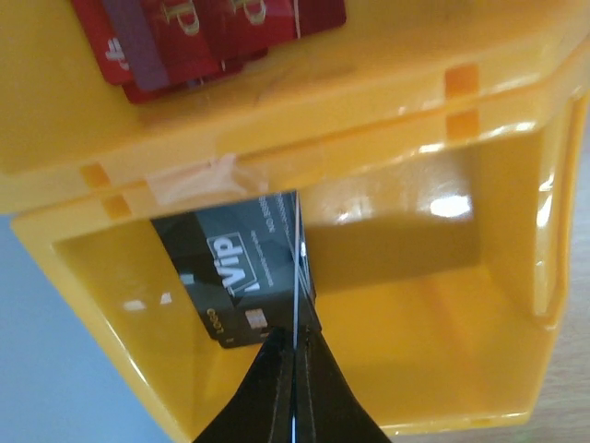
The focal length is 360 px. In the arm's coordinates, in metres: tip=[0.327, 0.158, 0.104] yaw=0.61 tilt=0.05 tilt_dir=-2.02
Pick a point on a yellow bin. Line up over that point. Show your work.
Yellow bin: at (422, 124)
Going straight down, the gripper lands at: (302, 233)
Offset right in the picture: about 0.027 m
Offset up in the picture: about 0.056 m
Picture right, in the arm's axes = (cos(yaw), sin(yaw)) = (cos(0.61), sin(0.61)) = (0.820, 0.573)
Picture up, in the arm's axes = (-sin(yaw), cos(yaw)) = (-0.573, 0.820)
Move = offset right * picture right + offset up * picture up = 0.027 * (0.820, 0.573) + 0.056 * (-0.573, 0.820) = (-0.010, 0.061) m
Goal = tip + move = (0.327, 0.158) + (-0.010, 0.061) = (0.317, 0.219) m
Distance to move = sqrt((-0.010)^2 + 0.061^2) = 0.062 m
Lined up before moving (within 0.02 m)? 0.062 >= 0.02, so no
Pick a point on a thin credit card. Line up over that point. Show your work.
Thin credit card: at (107, 50)
Going straight down, the gripper lands at: (302, 233)
Offset right in the picture: about -0.079 m
Offset up in the picture: about 0.067 m
Picture right, in the arm's axes = (cos(yaw), sin(yaw)) = (cos(0.61), sin(0.61)) = (0.820, 0.573)
Picture up, in the arm's axes = (-sin(yaw), cos(yaw)) = (-0.573, 0.820)
Move = offset right * picture right + offset up * picture up = -0.079 * (0.820, 0.573) + 0.067 * (-0.573, 0.820) = (-0.103, 0.010) m
Goal = tip + move = (0.327, 0.158) + (-0.103, 0.010) = (0.224, 0.168) m
Distance to move = sqrt((-0.103)^2 + 0.010^2) = 0.103 m
Lined up before moving (within 0.02 m)? 0.103 >= 0.02, so no
